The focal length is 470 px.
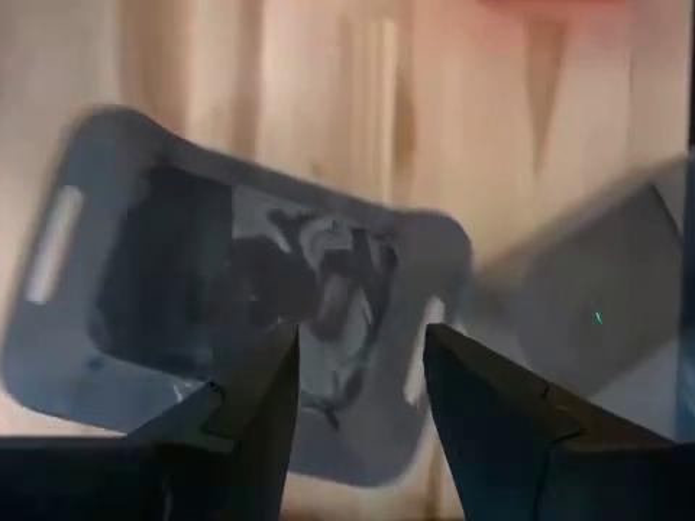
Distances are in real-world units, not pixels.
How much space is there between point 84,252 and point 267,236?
11.0 centimetres

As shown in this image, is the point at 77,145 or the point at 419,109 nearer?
the point at 77,145

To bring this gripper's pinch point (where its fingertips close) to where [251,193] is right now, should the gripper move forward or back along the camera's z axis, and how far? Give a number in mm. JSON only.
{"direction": "forward", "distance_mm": 186}

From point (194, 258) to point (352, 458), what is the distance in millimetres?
168

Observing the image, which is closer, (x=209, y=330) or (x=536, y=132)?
(x=209, y=330)

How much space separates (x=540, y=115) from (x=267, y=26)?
19.9cm

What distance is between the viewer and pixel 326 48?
0.305 metres

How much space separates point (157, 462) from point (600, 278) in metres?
0.375

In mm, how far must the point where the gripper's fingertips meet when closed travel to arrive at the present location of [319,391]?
210

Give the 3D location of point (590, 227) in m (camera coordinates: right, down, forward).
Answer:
(0.177, -0.024, 0.350)

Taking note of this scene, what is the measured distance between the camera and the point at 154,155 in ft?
0.926

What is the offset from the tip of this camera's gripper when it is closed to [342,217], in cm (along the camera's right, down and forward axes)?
(-0.9, -4.8, 19.9)

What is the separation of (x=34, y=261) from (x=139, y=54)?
0.459 feet

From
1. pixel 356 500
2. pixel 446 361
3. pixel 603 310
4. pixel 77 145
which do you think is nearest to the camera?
pixel 446 361

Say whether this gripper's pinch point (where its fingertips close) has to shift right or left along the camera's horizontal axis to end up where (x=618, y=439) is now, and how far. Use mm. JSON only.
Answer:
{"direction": "right", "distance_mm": 28}

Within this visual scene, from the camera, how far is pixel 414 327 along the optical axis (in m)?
0.322

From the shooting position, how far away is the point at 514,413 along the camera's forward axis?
2.63 inches

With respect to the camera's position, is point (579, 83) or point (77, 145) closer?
point (77, 145)

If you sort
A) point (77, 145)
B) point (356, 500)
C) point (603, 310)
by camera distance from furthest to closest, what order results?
1. point (603, 310)
2. point (356, 500)
3. point (77, 145)

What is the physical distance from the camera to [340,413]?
1.021 ft

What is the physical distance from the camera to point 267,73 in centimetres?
29.7

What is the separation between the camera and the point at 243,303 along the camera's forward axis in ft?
0.971

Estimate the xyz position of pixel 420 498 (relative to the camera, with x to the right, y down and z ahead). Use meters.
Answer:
(0.050, 0.165, 0.324)

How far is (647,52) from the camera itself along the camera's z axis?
0.358 meters

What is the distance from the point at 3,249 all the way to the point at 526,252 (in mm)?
337

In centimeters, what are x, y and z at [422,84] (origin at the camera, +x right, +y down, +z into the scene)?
(5.0, -11.9, 32.0)

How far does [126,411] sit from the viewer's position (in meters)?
0.280
